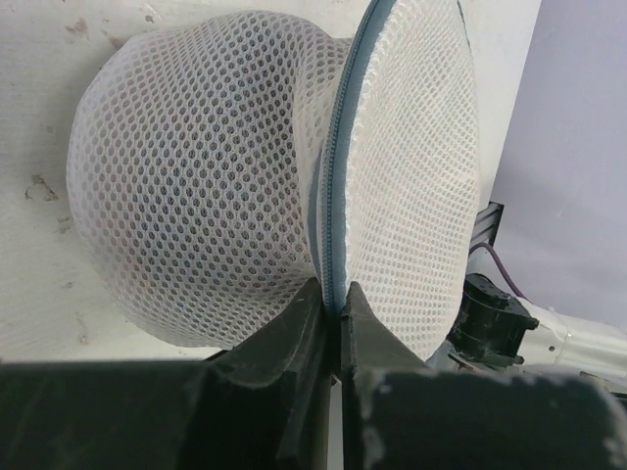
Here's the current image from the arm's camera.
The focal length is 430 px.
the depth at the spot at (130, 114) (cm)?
~16.0 cm.

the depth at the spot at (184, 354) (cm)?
~30.4 cm.

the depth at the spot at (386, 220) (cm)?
~16.4 cm.

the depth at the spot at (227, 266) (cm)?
~15.3 cm.

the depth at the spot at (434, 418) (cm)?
~3.0 cm.

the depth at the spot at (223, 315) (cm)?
~16.6 cm.

